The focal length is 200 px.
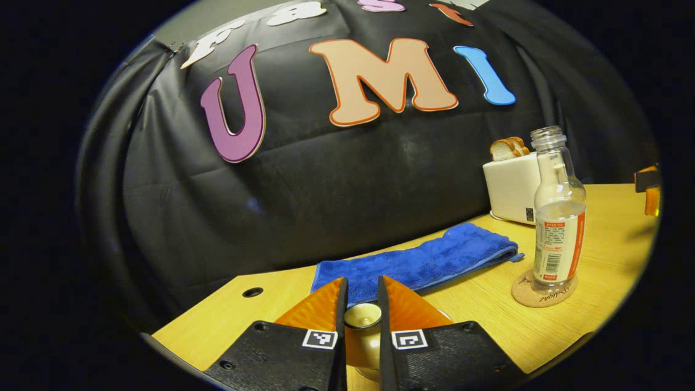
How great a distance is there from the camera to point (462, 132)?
41.0 centimetres

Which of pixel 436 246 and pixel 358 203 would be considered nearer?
pixel 436 246

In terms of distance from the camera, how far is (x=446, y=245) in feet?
0.966

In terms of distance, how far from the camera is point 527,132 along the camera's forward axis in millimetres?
407

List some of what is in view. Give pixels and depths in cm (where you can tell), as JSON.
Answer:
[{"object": "coaster", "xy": [532, 299]}, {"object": "teacup lid", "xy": [363, 314]}, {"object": "blue towel", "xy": [420, 262], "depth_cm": 25.8}]

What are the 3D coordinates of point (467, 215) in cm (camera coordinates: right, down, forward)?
(31.1, 6.0, 44.3)

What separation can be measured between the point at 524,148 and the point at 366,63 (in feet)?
1.415

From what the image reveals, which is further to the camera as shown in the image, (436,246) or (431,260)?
(436,246)

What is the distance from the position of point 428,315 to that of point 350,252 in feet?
1.308

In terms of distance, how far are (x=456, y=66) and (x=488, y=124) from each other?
223 millimetres

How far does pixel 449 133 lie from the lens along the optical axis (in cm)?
41.1

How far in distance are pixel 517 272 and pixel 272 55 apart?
0.750 metres

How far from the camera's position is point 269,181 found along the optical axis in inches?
17.34

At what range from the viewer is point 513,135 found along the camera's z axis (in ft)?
1.338

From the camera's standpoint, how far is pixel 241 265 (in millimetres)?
467

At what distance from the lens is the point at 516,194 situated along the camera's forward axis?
300 mm

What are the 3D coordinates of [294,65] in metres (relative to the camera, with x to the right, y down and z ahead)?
(-0.148, -0.381, 0.395)
